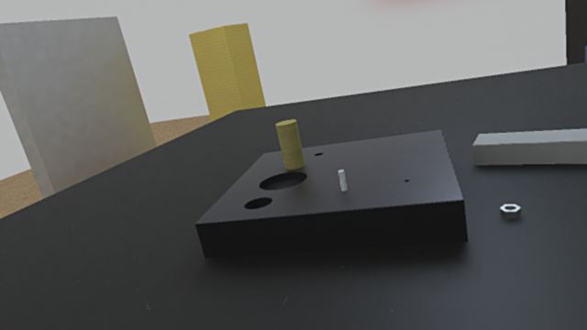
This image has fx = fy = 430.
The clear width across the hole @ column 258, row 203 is 1.0 inches.
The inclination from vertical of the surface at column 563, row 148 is 0 degrees.
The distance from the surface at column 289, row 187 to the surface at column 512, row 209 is 7.6 inches.
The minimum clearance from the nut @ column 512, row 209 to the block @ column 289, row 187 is 1.2 inches.
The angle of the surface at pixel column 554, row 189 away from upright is 90 degrees.
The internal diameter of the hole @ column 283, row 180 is 2.0 inches.
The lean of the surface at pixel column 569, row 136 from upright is 90 degrees.
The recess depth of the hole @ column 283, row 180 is 0.3 inches.
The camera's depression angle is 16 degrees.
